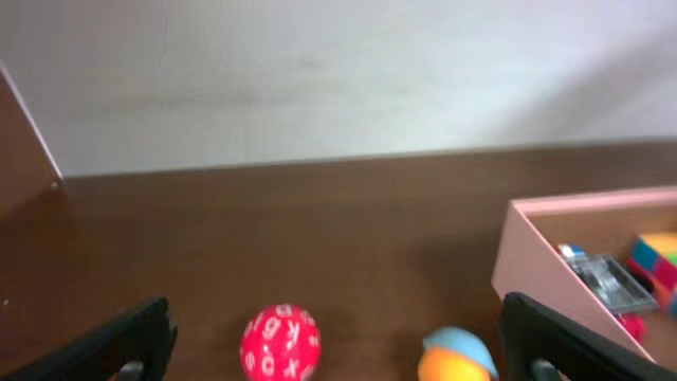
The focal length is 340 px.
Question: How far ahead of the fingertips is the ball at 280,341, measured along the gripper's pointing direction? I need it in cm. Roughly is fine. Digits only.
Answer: 10

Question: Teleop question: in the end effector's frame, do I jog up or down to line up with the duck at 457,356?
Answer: down

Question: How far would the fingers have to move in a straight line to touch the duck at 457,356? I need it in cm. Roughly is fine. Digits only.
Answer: 18

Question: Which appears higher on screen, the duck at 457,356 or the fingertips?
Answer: the fingertips

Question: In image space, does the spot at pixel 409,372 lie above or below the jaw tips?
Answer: below

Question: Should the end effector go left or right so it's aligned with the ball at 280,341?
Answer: left

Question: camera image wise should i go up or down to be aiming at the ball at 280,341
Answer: down

